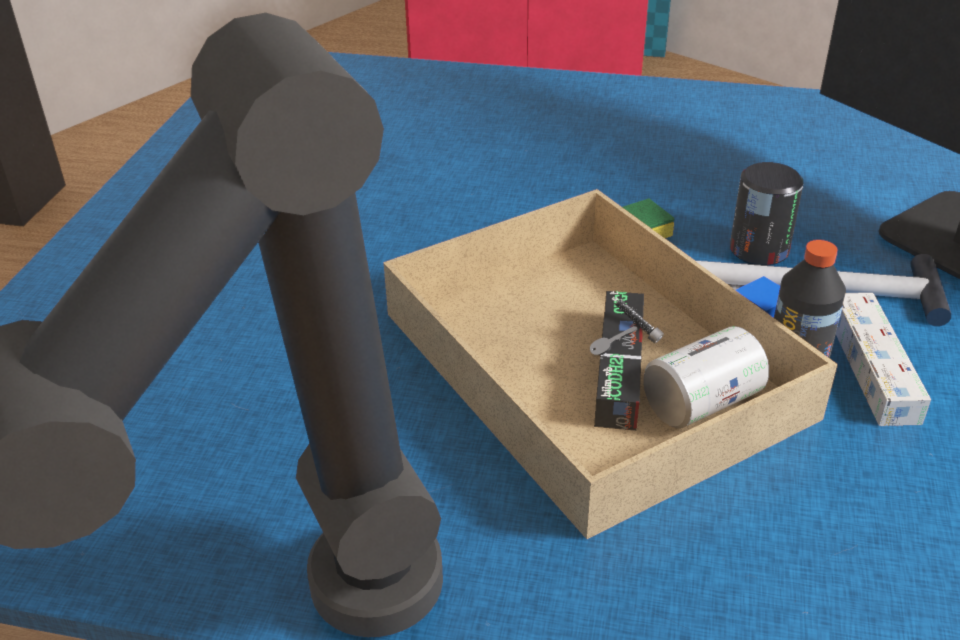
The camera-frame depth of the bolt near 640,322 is 1.1 m.
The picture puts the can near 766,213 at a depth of 1.2 m.
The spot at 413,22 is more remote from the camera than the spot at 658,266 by 1.4 m.
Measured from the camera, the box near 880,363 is 1.1 m away.
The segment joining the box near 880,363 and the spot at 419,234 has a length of 0.6 m.
